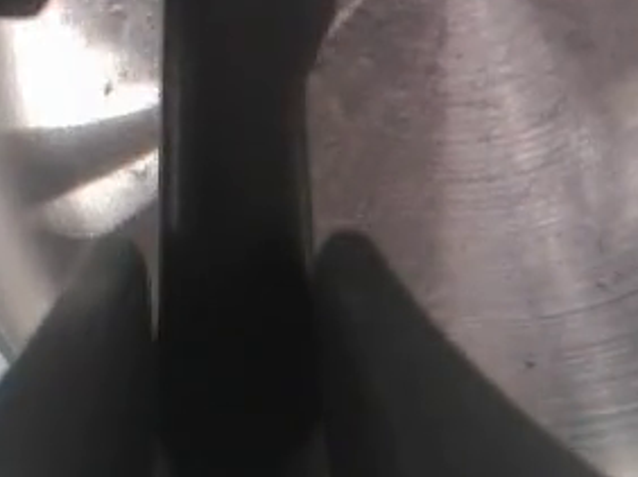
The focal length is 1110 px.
(1) which is deeper pixel (392, 134) or pixel (93, 349)
Solution: Pixel (392, 134) is farther.
(2) pixel (127, 46) further from lens than pixel (238, 37)
Solution: yes
(3) distance from camera to pixel (537, 326)?
Solution: About 20.3 cm from the camera.
